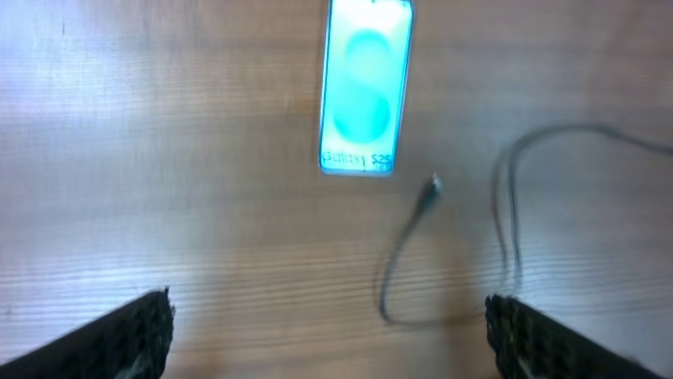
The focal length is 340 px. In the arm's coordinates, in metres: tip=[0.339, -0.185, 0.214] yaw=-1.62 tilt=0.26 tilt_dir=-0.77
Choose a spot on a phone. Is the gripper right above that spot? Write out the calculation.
Phone: at (368, 43)
Going straight down, the gripper lands at: (293, 163)
Error right in the image ≈ 0.066 m
Error up in the image ≈ 0.103 m
Image right, in the arm's axes = (cos(yaw), sin(yaw)) = (cos(-1.62), sin(-1.62)) = (-0.049, -0.999)
Image up, in the arm's axes = (-sin(yaw), cos(yaw)) = (0.999, -0.049)
Move = error right · image right + error up · image up = 0.066 · (-0.049, -0.999) + 0.103 · (0.999, -0.049) = (0.100, -0.071) m
Target = tip + move = (0.339, -0.185) + (0.100, -0.071) = (0.439, -0.256) m
Distance to move = √(0.100² + (-0.071)²) = 0.123 m
Lined up (within 0.02 m)? 0.123 ≥ 0.02, so no
